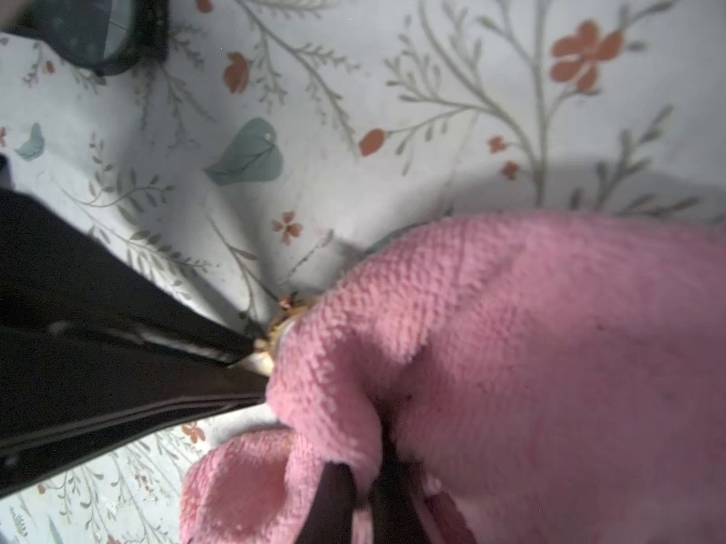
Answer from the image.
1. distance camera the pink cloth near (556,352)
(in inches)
3 inches
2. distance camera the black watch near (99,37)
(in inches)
4 inches
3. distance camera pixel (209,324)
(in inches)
3 inches
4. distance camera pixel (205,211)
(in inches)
5 inches
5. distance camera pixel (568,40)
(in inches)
3 inches
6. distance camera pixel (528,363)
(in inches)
3 inches
